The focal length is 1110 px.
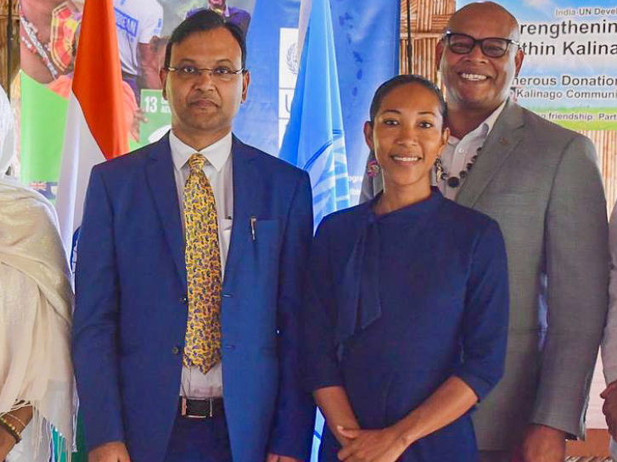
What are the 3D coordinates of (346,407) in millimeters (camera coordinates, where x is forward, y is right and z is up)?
(2457, 84, -390)

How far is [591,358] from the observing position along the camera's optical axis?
104 inches

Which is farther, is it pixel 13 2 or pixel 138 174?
pixel 13 2

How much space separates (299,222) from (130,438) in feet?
2.09

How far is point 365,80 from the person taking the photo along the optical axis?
571 cm

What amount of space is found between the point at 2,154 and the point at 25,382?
56 cm

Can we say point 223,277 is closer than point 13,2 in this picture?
Yes

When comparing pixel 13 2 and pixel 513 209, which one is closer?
pixel 513 209

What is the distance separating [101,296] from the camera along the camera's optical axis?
8.17ft

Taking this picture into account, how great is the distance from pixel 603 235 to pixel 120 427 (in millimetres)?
1217

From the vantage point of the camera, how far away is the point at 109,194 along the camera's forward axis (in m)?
2.54

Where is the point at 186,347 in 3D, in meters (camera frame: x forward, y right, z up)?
(2.48, -0.27, -0.26)

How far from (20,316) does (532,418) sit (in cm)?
121

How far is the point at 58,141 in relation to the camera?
17.1ft

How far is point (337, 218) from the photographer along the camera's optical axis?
8.50 ft

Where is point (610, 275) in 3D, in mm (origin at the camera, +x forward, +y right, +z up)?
(2737, 707, -110)

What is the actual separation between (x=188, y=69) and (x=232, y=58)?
0.34 feet

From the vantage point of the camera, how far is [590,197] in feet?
8.92

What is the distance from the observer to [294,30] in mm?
5609

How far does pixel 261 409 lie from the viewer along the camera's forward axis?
8.13 feet

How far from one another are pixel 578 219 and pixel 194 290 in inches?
35.9
